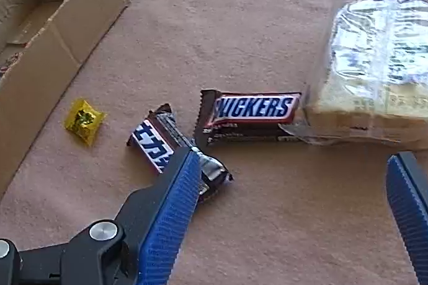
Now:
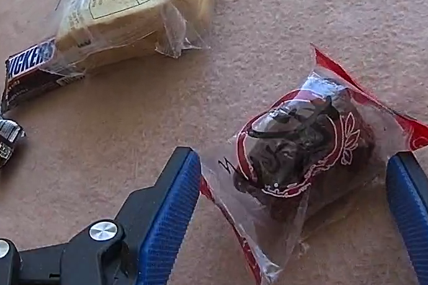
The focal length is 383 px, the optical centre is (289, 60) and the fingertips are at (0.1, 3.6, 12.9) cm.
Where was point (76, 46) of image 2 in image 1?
[345, 126]
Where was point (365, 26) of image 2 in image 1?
out of view
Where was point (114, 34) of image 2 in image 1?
[394, 130]
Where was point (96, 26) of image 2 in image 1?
[383, 119]
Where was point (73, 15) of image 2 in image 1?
[360, 99]
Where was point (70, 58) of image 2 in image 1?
[323, 130]
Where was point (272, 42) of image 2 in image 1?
out of view
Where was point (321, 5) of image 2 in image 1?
out of view
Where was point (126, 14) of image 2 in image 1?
[419, 120]
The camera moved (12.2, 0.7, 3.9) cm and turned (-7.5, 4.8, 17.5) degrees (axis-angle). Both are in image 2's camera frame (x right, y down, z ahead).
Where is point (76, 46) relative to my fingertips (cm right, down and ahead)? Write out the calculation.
Same point in image 1: (345, 126)
Lens distortion: too large to triangulate
Depth ≈ 16.3 cm
Right of the camera ≈ -10.2 cm
Down from the camera ≈ -0.6 cm
From the fingertips = (right, down, depth) - fingertips = (-10.2, -0.6, 16.3) - (0.1, 3.6, 12.9) = (-10.3, -4.2, 3.4) cm
Is that point where the fingertips would close? no
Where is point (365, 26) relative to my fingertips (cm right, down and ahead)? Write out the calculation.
Same point in image 1: out of view, so can't triangulate
Depth ≈ 15.9 cm
Right of the camera = (x - centre x) * depth / focal length = (365 - 289) * 15.9 / 383 = 3.2 cm
Down from the camera = (y - centre y) * depth / focal length = (26 - 60) * 15.9 / 383 = -1.4 cm
From the fingertips = (right, down, depth) - fingertips = (3.2, -1.4, 15.9) - (0.1, 3.6, 12.9) = (3.1, -5.0, 3.0) cm
Is that point where the fingertips would close? no
